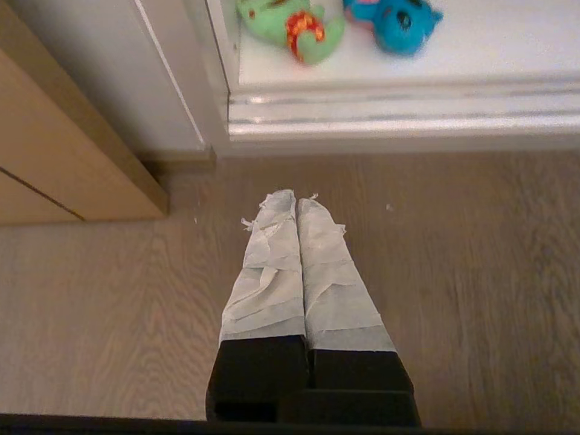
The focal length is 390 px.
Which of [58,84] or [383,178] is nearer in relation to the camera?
[58,84]

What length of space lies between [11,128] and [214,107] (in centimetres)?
28.5

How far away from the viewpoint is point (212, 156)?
0.736m

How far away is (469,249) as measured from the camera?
0.712 metres

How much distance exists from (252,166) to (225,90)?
14.8cm

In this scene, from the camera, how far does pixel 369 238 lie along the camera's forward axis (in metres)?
0.716

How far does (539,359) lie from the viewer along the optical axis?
655 mm

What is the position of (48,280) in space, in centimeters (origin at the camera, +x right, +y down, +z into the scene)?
(-44.7, 11.6, 68.6)

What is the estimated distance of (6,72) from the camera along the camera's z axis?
0.322 m

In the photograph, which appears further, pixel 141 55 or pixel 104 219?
pixel 104 219

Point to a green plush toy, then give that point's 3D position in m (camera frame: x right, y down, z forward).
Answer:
[290, 25], at (0.000, -0.332, 0.683)

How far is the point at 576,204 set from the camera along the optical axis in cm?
73.8

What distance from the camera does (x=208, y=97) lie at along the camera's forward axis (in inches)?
22.86

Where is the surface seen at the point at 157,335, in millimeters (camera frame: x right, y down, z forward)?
(-230, 205, 658)

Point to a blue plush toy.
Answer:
(394, 20)

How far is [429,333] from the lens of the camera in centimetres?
66.6

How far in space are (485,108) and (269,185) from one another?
0.401 metres

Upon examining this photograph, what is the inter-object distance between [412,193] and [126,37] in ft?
1.762
